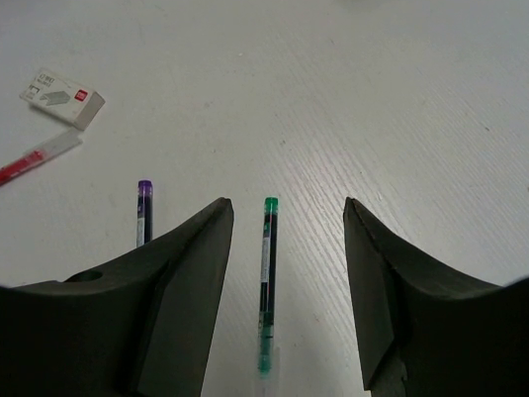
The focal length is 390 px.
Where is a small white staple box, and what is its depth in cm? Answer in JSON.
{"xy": [64, 99], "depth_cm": 30.0}
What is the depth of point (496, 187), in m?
0.28
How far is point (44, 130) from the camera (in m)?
0.31
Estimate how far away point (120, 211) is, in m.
0.28
